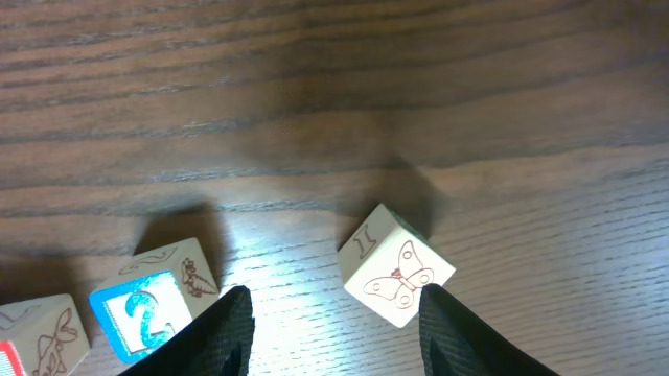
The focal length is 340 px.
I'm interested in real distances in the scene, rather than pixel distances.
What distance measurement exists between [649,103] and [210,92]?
18.6cm

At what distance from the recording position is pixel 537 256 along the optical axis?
158mm

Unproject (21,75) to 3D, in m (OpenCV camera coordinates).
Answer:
(-0.113, -0.040, 0.123)

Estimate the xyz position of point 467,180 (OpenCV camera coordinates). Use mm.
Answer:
(59, -3, 147)

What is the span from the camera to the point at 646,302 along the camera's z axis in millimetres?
169

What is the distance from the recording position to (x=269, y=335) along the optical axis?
0.15 meters

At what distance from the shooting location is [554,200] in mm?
153

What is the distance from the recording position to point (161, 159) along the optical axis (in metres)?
0.13

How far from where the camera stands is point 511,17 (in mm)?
134

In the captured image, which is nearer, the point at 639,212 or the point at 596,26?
the point at 596,26

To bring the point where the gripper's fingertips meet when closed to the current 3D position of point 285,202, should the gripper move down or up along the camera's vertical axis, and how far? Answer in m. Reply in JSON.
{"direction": "up", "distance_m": 0.028}

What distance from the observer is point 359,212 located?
0.14 meters

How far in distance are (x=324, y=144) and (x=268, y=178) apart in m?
0.03

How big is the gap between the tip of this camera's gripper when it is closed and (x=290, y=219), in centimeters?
5.5

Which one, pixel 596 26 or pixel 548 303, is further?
pixel 548 303

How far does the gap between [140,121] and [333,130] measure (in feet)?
0.24

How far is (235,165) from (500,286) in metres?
0.13

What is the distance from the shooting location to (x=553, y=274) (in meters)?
0.16

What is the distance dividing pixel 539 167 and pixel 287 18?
12.3 centimetres

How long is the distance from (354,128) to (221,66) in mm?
57

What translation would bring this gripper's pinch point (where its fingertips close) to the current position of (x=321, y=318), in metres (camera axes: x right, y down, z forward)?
(-0.004, 0.025, 0.060)

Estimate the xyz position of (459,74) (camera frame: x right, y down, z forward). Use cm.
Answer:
(5.2, -4.5, 13.7)

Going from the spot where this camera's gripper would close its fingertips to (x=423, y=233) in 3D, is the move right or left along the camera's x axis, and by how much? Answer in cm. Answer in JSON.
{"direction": "right", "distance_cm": 4.1}

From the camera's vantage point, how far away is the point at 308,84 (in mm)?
132
